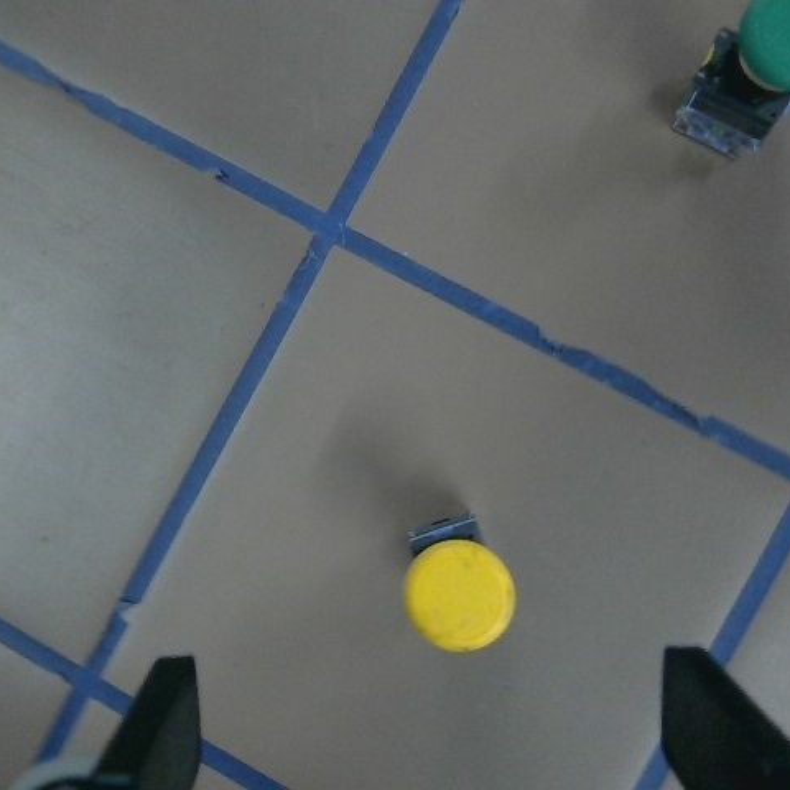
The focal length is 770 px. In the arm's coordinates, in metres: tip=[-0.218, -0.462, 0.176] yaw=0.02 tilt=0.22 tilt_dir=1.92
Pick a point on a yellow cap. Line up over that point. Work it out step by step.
Yellow cap: at (458, 583)
Where the gripper would land: (427, 589)
Error right in the image ≈ 0.010 m
Error up in the image ≈ 0.003 m
Image right, in the arm's axes = (cos(yaw), sin(yaw)) = (cos(0.02), sin(0.02)) = (1.000, 0.020)
Image up, in the arm's axes = (-sin(yaw), cos(yaw)) = (-0.020, 1.000)
Move = error right · image right + error up · image up = 0.010 · (1.000, 0.020) + 0.003 · (-0.020, 1.000) = (0.010, 0.003) m
Target = tip + move = (-0.218, -0.462) + (0.010, 0.003) = (-0.208, -0.459) m
Distance to move = √(0.010² + 0.003²) = 0.010 m
Lined up before the move (within 0.02 m)? 0.010 < 0.02, so yes
